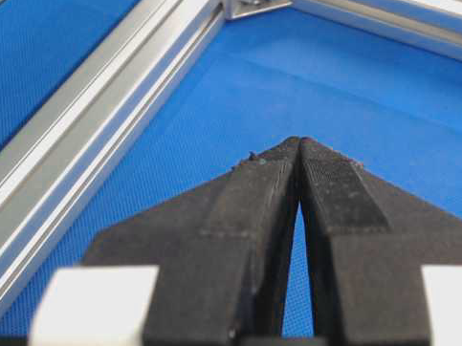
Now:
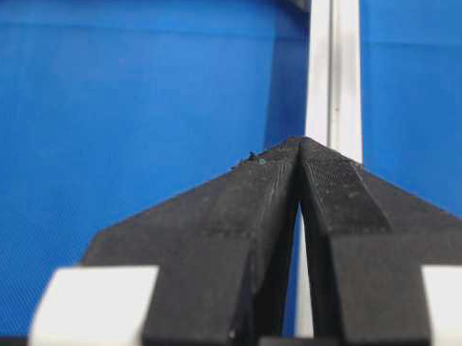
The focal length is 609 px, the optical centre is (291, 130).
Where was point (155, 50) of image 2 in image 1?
[455, 156]
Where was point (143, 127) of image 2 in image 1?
hidden
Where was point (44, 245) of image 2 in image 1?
out of view
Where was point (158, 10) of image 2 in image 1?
[461, 101]
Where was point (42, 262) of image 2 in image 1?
out of view
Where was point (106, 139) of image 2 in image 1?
hidden
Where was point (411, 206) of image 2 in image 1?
on the gripper
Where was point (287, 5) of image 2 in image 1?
out of view
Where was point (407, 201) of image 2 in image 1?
on the gripper
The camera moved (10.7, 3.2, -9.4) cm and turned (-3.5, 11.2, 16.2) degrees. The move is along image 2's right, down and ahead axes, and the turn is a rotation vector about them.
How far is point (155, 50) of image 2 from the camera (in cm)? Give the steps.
Same point in image 1: (455, 156)
Lens distortion: small
Without the rotation = (455, 156) rotated by (3.5, -11.2, -16.2) degrees = (329, 90)
Disparity in x = 329 - 155 = 174 px
Pixels from centre = 329 - 291 = 38 px
Depth = (focal length × move right - pixels from centre × move ahead) / disparity = (609 × 10.7 - 38 × (-9.4)) / 174 = (6516.3 - (-357.2)) / 174 = 6873.5 / 174 = 39.5 cm
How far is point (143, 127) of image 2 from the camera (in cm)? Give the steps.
Same point in image 1: hidden, so can't triangulate
Estimated depth ≈ 35.6 cm
